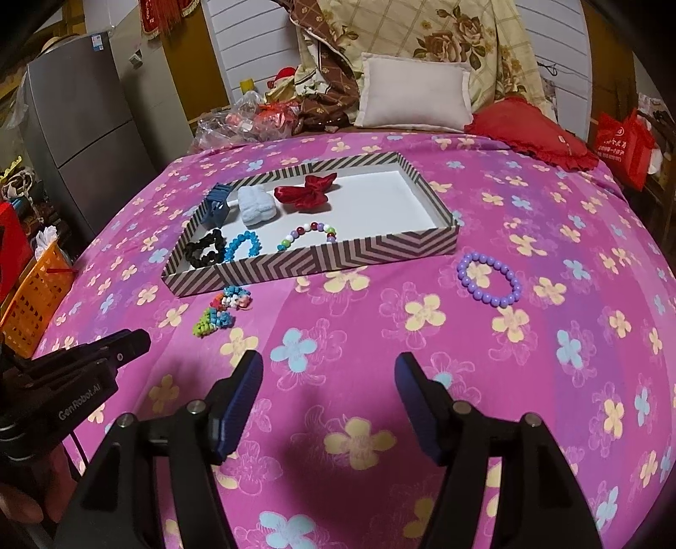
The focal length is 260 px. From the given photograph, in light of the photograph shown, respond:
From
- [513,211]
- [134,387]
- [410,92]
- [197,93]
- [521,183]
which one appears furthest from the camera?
[197,93]

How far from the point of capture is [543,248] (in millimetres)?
229

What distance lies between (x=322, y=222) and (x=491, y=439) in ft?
0.986

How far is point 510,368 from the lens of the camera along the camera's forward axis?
0.159 m

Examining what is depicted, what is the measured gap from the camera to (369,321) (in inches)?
8.48

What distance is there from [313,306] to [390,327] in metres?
0.073

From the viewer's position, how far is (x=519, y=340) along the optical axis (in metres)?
0.171

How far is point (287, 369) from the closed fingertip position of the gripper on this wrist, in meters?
0.081

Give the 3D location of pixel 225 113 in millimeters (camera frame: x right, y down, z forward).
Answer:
(-402, -700, 803)

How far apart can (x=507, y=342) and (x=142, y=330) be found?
11.49 inches

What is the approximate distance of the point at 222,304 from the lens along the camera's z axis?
25.0cm

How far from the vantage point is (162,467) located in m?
0.148

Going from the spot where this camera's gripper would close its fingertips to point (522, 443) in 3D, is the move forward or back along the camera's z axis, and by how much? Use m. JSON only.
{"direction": "back", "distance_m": 0.078}

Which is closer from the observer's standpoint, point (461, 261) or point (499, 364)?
point (499, 364)

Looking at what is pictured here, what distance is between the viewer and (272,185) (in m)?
0.408

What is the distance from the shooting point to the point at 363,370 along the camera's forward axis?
0.187 metres

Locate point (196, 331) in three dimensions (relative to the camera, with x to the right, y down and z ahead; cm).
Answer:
(-13.0, 4.3, 23.4)

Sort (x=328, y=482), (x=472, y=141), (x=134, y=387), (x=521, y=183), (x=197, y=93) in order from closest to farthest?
(x=328, y=482), (x=134, y=387), (x=521, y=183), (x=472, y=141), (x=197, y=93)

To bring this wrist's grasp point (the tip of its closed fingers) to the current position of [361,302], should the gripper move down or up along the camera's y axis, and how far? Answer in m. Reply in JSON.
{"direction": "up", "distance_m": 0.024}

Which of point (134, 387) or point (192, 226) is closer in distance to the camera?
point (134, 387)

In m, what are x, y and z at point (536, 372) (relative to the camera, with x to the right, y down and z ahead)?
(0.169, 0.067, 0.149)

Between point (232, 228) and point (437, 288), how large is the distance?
288mm

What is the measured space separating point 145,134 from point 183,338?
189.3 centimetres

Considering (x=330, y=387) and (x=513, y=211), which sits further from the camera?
(x=513, y=211)

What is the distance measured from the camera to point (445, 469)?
125 mm

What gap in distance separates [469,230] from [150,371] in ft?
1.285

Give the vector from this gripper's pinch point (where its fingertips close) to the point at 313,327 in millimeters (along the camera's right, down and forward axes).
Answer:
(-12, -3, 93)
